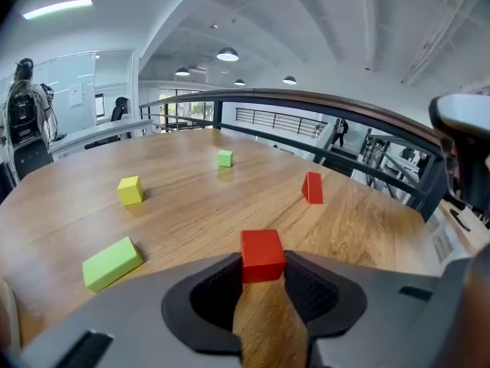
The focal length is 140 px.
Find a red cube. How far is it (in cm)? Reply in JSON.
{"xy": [262, 255], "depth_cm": 7.5}
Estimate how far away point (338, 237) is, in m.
0.167
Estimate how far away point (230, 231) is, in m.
0.156
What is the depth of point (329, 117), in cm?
460.2
